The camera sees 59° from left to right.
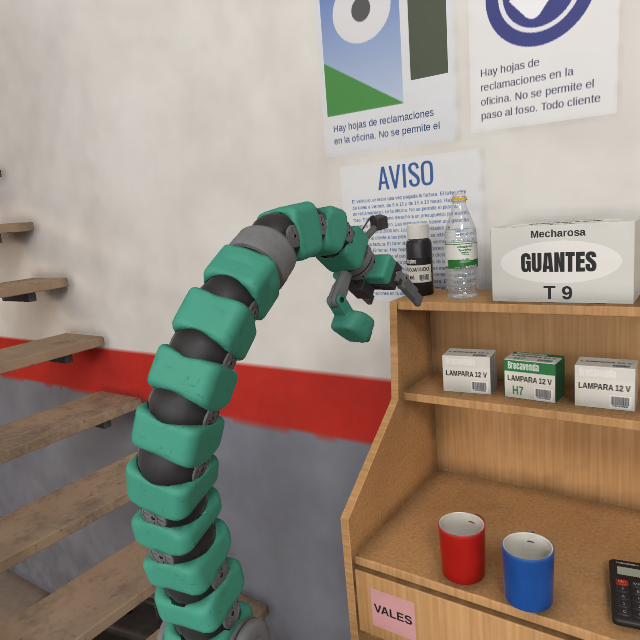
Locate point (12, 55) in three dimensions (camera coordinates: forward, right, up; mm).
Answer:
(2071, -1128, 970)

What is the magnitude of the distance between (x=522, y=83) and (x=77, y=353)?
1.866 meters

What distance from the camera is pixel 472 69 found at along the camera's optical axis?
3.832 feet

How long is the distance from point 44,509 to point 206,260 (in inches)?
36.39

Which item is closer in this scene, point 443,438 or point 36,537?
point 443,438

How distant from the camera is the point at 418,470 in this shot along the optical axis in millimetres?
1308

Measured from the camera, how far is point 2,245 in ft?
7.862

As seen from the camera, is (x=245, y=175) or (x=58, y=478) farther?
(x=58, y=478)

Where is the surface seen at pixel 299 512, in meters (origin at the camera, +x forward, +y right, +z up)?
(1.725, -0.063, -0.588)

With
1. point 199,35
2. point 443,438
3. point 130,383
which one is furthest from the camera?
point 130,383

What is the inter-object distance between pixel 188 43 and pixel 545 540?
1509mm

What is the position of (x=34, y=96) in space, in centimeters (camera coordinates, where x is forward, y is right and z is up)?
(204.7, -103.5, 81.0)

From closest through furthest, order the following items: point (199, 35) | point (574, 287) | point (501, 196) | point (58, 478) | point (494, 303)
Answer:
point (574, 287) → point (494, 303) → point (501, 196) → point (199, 35) → point (58, 478)

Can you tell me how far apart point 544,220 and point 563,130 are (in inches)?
6.88

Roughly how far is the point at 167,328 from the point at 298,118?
0.846 meters

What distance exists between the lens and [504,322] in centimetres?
122.5

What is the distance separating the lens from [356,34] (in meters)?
1.296

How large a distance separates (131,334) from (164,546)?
1.377 metres

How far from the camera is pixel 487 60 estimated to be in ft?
3.766

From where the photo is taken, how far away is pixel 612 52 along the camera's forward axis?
102.5 cm

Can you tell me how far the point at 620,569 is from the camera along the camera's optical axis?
947mm

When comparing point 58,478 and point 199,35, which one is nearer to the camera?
point 199,35

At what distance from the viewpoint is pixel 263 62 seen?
4.783ft
